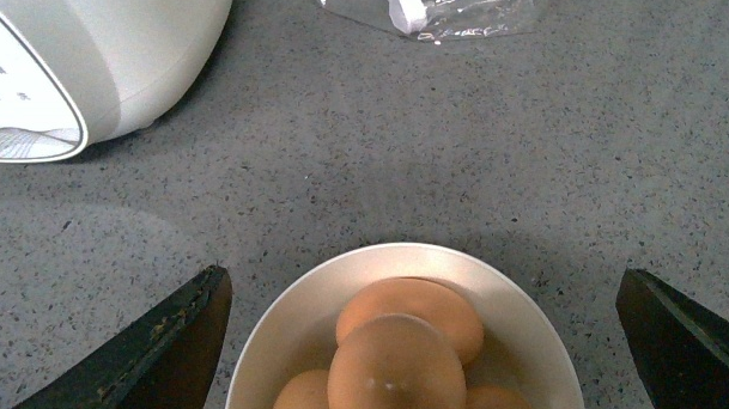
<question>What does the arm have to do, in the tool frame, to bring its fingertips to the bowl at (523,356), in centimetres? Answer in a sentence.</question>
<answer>It's 4.5 centimetres to the right, 7.5 centimetres down and 4.1 centimetres forward in the gripper's frame.</answer>
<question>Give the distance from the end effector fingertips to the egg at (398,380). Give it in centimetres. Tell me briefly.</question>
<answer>4.6 centimetres.</answer>
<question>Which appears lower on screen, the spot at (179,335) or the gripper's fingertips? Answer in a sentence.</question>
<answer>The spot at (179,335) is lower in the picture.</answer>
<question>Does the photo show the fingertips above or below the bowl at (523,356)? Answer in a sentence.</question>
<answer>In the photo, the fingertips are above the bowl at (523,356).</answer>
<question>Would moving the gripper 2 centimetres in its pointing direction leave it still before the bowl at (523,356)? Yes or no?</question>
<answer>yes</answer>
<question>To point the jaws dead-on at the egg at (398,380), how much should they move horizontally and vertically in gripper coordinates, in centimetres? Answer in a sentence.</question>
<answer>To center the egg at (398,380) on the tool axis, the gripper moves 0.3 centimetres to the left and 4.5 centimetres down.</answer>
